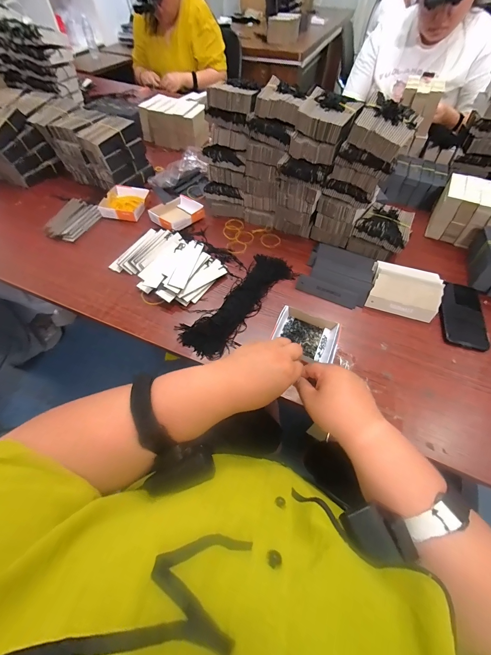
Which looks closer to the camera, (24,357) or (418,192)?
(418,192)

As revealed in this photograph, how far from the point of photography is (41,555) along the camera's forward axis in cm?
18.6

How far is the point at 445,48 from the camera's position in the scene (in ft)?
3.099

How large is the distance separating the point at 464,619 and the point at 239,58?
2336 mm

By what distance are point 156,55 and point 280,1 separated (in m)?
1.050

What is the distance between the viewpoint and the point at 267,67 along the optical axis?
165.7 cm

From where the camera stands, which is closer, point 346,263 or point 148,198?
point 346,263

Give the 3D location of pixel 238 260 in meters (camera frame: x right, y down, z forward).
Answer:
(-0.016, -0.158, 0.648)

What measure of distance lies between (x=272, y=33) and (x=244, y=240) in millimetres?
1722

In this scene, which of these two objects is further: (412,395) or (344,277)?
(344,277)

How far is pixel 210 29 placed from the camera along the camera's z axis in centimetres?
131.0

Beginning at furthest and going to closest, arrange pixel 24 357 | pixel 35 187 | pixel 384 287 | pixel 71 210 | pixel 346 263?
pixel 24 357 > pixel 35 187 > pixel 71 210 > pixel 346 263 > pixel 384 287

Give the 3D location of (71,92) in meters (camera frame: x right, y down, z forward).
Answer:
(-0.618, -0.837, 0.977)

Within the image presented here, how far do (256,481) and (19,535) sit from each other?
216 mm

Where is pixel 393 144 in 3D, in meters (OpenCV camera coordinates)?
(0.259, -0.321, 0.480)

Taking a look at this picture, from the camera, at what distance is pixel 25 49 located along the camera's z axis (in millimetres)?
886

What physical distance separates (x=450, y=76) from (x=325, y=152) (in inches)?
35.21

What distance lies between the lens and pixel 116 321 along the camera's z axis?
1.789 ft

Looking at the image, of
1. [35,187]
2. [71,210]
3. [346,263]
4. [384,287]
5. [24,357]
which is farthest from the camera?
[24,357]

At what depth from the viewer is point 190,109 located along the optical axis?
0.897 m

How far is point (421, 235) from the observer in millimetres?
717

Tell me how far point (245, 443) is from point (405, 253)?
719 mm

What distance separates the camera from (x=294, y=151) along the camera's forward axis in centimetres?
56.1
